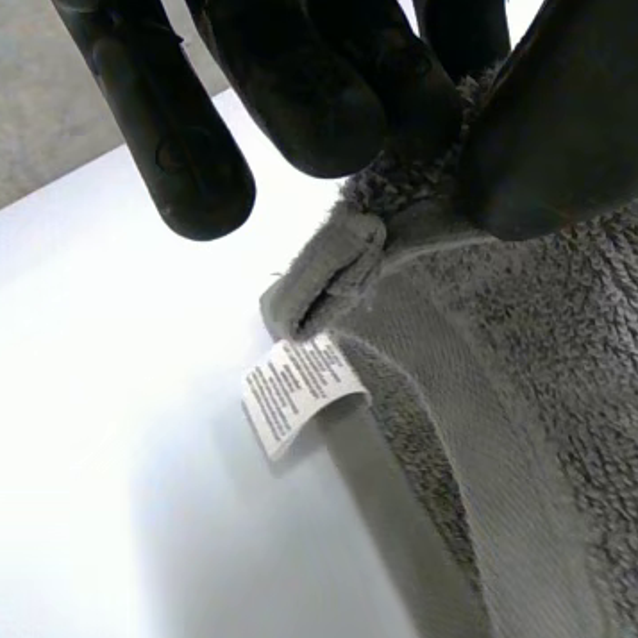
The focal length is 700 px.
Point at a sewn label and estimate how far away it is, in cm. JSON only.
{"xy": [297, 394], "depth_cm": 26.6}
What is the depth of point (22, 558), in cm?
24.8
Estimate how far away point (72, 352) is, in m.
0.349
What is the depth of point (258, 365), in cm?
28.8
